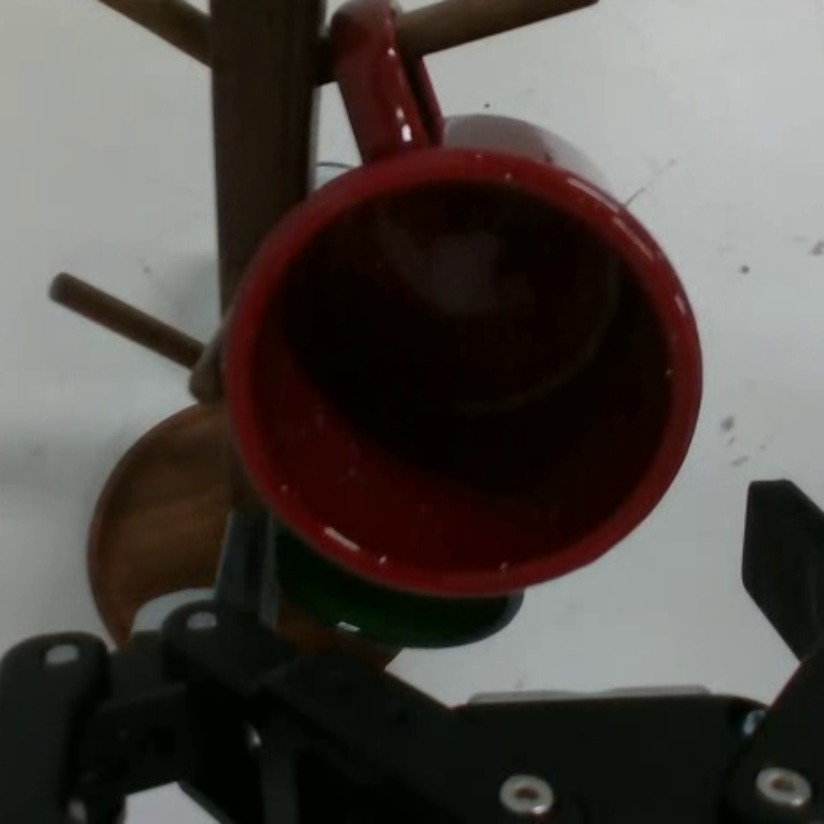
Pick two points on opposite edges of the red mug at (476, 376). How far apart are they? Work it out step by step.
Physical size ~ 9.8 cm
Opposite edges: (285, 219), (646, 515)
Size in the image = sqrt((646 - 285)**2 + (515 - 219)**2) = 467 px
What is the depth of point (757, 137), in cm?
61.8
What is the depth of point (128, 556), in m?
0.436
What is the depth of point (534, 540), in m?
0.242
